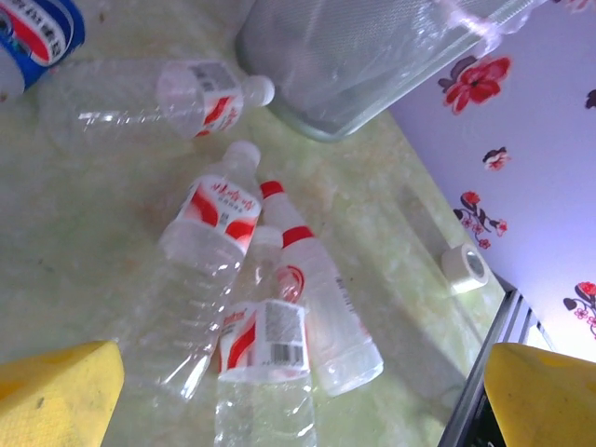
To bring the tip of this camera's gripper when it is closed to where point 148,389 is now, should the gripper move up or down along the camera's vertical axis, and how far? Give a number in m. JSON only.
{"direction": "down", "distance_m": 0.083}

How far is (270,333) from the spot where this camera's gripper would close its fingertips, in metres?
0.165

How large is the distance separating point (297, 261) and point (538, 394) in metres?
0.254

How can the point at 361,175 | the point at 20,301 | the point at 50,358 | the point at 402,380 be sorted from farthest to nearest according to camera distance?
the point at 361,175, the point at 402,380, the point at 20,301, the point at 50,358

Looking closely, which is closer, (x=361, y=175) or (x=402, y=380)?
(x=402, y=380)

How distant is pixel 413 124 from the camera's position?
2.354 ft

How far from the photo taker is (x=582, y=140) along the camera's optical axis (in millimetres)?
567

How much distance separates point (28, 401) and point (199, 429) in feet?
0.736

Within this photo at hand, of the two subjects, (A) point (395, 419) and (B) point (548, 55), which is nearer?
(A) point (395, 419)

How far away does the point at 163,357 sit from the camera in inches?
9.95

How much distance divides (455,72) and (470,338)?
17.79 inches

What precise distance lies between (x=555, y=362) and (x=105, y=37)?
42.5 centimetres

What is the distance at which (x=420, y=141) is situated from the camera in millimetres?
720

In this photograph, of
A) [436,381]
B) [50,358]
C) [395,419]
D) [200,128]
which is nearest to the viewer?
[50,358]

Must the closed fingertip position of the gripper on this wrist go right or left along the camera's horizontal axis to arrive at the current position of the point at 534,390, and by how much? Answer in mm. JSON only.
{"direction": "right", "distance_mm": 48}

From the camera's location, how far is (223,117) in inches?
13.65

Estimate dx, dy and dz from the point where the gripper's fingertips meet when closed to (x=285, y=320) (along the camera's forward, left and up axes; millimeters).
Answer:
(169, 10, -41)

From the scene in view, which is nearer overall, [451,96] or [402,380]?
[402,380]

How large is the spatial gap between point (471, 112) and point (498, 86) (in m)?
0.057

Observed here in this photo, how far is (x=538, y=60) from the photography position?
569 millimetres

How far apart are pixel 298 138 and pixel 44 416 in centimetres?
43.7

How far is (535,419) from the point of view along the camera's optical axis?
76 millimetres

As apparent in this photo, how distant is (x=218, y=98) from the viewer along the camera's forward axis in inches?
12.93

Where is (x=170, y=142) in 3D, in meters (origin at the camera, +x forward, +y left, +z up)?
(0.350, 0.122, 0.077)

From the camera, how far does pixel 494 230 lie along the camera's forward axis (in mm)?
688

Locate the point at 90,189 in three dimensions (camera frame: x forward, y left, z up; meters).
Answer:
(0.282, 0.161, 0.026)

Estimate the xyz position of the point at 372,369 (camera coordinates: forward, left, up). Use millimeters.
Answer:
(296, -61, -119)
